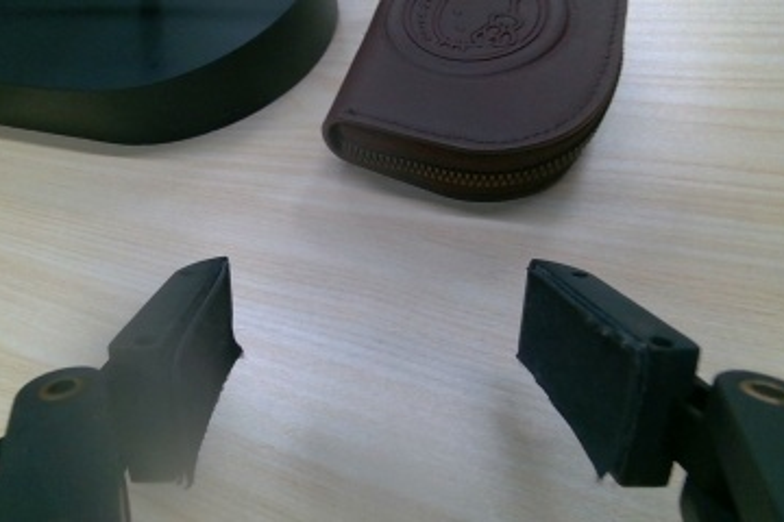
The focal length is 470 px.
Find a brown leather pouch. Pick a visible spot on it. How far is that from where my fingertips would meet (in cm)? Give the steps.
Where the fingertips would meet: pixel (371, 297), depth ~ 11.2 cm
Brown leather pouch: pixel (475, 96), depth ~ 14.4 cm
Forward = object depth - fingertip depth = 14.4 - 11.2 = 3.2 cm
Right of the fingertips ~ 3.5 cm
Down from the fingertips ~ -5.9 cm
Distance = sqrt(forward**2 + right**2 + down**2) = sqrt(3.2**2 + 3.5**2 + (-5.9)**2) = 7.6 cm
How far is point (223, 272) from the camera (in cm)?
9.6
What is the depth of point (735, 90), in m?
0.160
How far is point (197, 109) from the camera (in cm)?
18.7
